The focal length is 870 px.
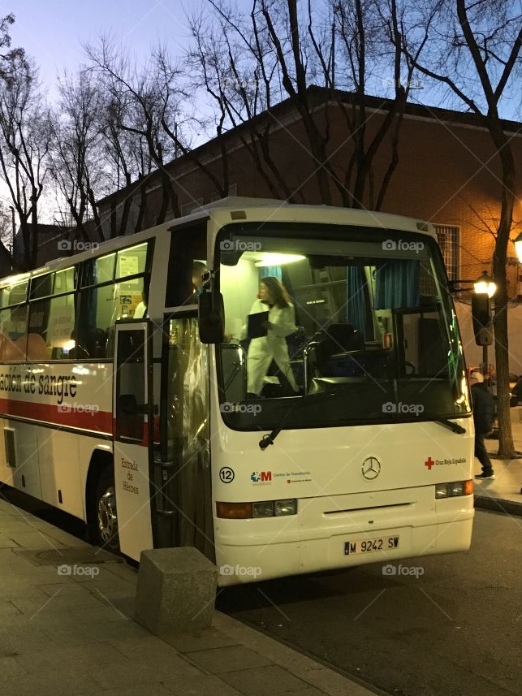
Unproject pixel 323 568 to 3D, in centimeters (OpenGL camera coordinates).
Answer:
(50, -175, -694)

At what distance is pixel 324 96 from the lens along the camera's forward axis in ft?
80.8

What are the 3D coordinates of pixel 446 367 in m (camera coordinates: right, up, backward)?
(1.60, -0.17, -7.59)

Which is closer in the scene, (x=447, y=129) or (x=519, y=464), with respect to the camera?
(x=519, y=464)

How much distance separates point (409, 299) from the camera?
7579 mm

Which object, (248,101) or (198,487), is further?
(248,101)

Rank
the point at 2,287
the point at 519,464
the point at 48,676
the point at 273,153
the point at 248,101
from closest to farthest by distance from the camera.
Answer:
the point at 48,676 < the point at 2,287 < the point at 519,464 < the point at 248,101 < the point at 273,153

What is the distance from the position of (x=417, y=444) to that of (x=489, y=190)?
27243 mm

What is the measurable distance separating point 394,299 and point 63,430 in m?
4.42

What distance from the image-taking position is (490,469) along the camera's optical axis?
1502 cm

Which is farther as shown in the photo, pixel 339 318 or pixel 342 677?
pixel 339 318

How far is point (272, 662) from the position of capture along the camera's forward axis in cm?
576

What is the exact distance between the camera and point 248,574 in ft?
21.8

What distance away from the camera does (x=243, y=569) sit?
21.8ft

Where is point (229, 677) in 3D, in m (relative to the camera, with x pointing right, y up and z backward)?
(-0.20, -2.07, -5.43)

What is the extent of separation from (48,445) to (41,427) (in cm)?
30

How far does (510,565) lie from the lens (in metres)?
9.19

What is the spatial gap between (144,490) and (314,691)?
2991 mm

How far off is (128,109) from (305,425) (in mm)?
22538

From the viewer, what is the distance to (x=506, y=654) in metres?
6.35

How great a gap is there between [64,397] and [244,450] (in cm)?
394

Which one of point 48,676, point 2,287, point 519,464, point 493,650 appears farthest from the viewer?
point 519,464

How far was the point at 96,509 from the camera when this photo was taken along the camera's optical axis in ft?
30.5
